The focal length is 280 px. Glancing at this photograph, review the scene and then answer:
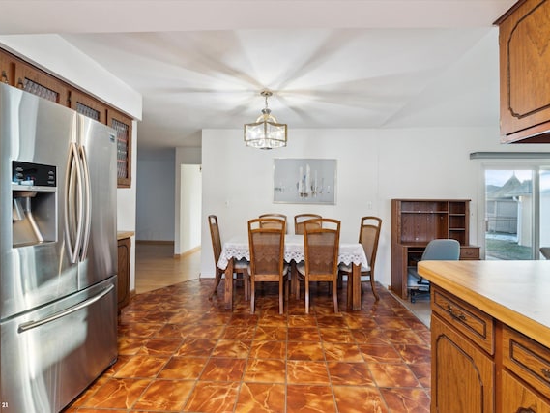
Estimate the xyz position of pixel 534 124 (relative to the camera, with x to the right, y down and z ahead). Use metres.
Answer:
(1.07, -0.34, 1.15)

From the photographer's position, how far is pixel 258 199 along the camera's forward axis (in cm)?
449

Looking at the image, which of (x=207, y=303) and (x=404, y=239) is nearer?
(x=207, y=303)

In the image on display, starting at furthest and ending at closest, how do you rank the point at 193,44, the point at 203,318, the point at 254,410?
1. the point at 203,318
2. the point at 193,44
3. the point at 254,410

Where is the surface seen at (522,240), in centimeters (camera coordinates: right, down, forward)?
(380, 52, 425)

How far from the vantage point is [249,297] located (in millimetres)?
3510

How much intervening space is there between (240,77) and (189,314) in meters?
2.45

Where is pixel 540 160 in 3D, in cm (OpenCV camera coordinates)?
(396, -69, 413)

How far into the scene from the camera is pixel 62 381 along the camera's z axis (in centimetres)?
155

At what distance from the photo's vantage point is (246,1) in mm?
1350

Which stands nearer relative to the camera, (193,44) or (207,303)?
(193,44)

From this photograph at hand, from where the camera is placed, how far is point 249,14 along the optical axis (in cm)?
144

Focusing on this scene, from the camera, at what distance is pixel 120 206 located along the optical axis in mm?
3279

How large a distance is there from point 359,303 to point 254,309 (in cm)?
118

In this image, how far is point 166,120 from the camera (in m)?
4.10

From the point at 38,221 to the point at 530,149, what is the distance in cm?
584

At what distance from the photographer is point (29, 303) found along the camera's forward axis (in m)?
1.37

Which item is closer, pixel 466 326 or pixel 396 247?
pixel 466 326

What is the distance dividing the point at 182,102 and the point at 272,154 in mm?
1594

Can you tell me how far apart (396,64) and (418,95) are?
2.75 feet

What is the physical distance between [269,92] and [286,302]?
7.80 feet

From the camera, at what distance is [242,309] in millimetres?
3178

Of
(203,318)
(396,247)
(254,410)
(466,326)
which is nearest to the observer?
(466,326)
